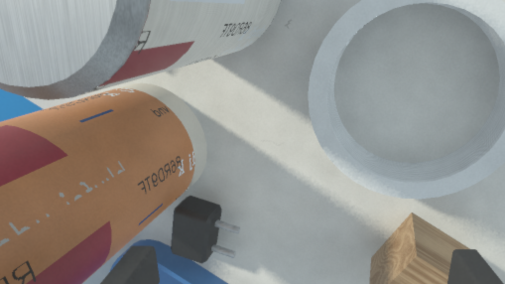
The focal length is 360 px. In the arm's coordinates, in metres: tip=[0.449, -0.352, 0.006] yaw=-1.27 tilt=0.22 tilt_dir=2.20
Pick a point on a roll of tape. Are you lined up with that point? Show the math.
Roll of tape: pixel (481, 146)
Where the gripper would land: (336, 165)
Error right in the picture ≈ 0.067 m
Error up in the picture ≈ 0.022 m
Picture right, in the arm's axes = (cos(yaw), sin(yaw)) = (cos(-1.27), sin(-1.27)) = (0.296, -0.955)
Picture up, in the arm's axes = (-sin(yaw), cos(yaw)) = (0.955, 0.296)
Move = error right × picture right + error up × picture up = 0.067 × (0.296, -0.955) + 0.022 × (0.955, 0.296) = (0.041, -0.057) m
Goal = tip + move = (0.449, -0.352) + (0.041, -0.057) = (0.490, -0.409) m
Length of the move = √(0.041² + (-0.057)²) = 0.070 m
Lined up (within 0.02 m)? 0.070 ≥ 0.02, so no
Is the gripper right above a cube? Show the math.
Cube: pixel (416, 280)
Where the gripper would land: (336, 165)
Error right in the picture ≈ 0.044 m
Error up in the picture ≈ -0.038 m
Picture right, in the arm's axes = (cos(yaw), sin(yaw)) = (cos(-1.27), sin(-1.27)) = (0.296, -0.955)
Picture up, in the arm's axes = (-sin(yaw), cos(yaw)) = (0.955, 0.296)
Move = error right × picture right + error up × picture up = 0.044 × (0.296, -0.955) + (-0.038) × (0.955, 0.296) = (-0.023, -0.053) m
Goal = tip + move = (0.449, -0.352) + (-0.023, -0.053) = (0.426, -0.405) m
Length of the move = √((-0.023)² + (-0.053)²) = 0.058 m
Lined up (within 0.02 m)? 0.058 ≥ 0.02, so no
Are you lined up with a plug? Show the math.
Plug: pixel (198, 229)
Where the gripper would land: (336, 165)
Error right in the picture ≈ -0.077 m
Error up in the picture ≈ -0.040 m
Picture right, in the arm's axes = (cos(yaw), sin(yaw)) = (cos(-1.27), sin(-1.27)) = (0.296, -0.955)
Picture up, in the arm's axes = (-sin(yaw), cos(yaw)) = (0.955, 0.296)
Move = error right × picture right + error up × picture up = -0.077 × (0.296, -0.955) + (-0.040) × (0.955, 0.296) = (-0.061, 0.062) m
Goal = tip + move = (0.449, -0.352) + (-0.061, 0.062) = (0.388, -0.290) m
Length of the move = √((-0.061)² + 0.062²) = 0.087 m
Lined up (within 0.02 m)? 0.087 ≥ 0.02, so no
